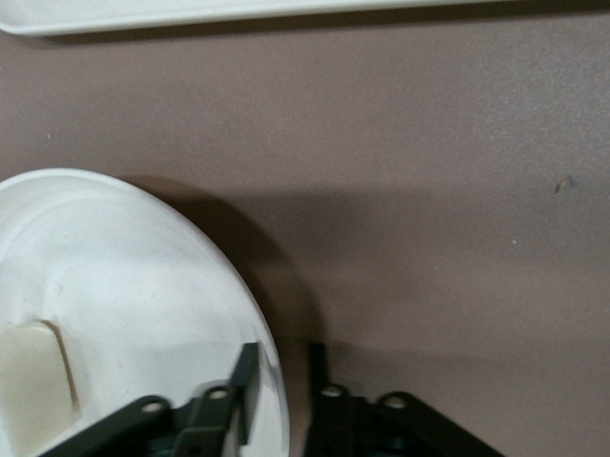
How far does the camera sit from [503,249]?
13.5 centimetres

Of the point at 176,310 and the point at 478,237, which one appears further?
the point at 176,310

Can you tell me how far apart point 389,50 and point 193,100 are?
0.084 metres

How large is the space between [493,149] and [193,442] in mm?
131

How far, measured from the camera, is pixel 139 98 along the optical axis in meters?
0.166

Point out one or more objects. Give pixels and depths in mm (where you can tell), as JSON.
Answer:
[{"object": "small cream bun", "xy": [33, 387], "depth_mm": 170}, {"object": "round cream-white plate", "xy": [143, 313], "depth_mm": 172}, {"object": "cream rectangular tray", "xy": [239, 12]}]

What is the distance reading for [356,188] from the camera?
14.6 cm

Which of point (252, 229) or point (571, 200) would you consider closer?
point (571, 200)

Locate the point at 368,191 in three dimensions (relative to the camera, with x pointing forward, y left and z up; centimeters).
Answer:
(14.5, -2.4, 1.5)

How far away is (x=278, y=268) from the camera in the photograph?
0.158m

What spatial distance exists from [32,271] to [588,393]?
250 mm

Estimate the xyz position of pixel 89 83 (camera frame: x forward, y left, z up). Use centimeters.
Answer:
(17.1, 10.2, 6.9)

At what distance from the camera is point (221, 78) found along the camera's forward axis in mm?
153

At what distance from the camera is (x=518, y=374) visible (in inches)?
5.50

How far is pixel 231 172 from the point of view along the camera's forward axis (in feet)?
0.522

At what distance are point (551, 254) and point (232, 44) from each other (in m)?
0.145

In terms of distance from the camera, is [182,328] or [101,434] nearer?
[101,434]

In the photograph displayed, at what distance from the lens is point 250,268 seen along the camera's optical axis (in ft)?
0.524
